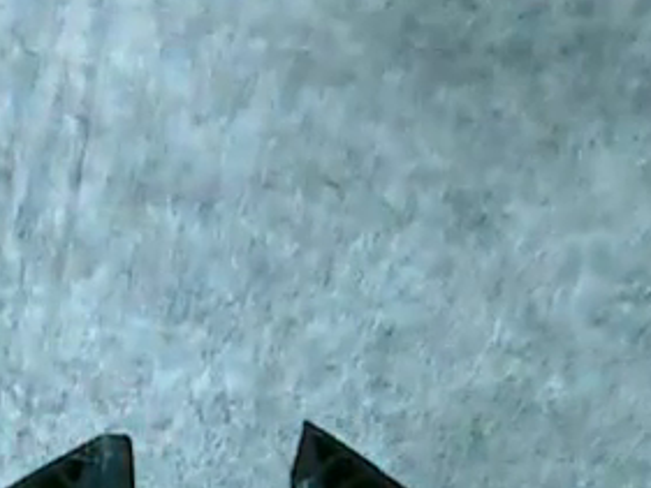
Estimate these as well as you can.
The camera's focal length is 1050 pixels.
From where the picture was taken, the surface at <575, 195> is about 196 mm away.
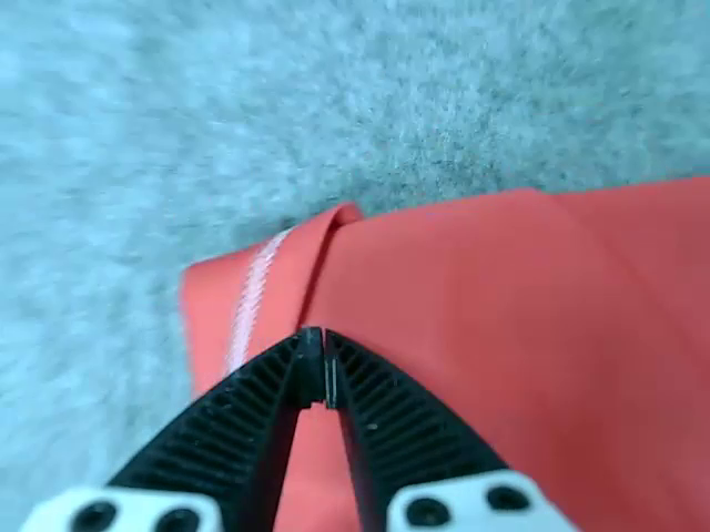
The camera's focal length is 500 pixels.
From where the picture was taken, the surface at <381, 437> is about 91 mm away.
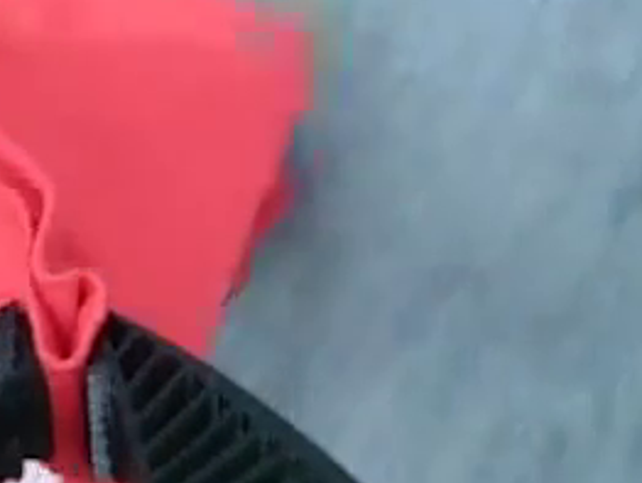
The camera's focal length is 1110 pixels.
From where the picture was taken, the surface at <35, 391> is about 121 mm away.
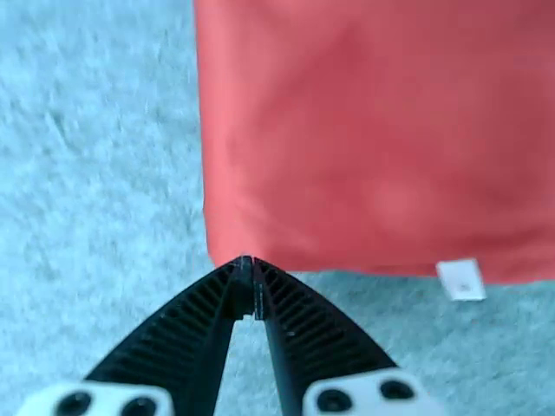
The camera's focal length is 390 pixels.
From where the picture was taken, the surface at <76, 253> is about 185 mm away.
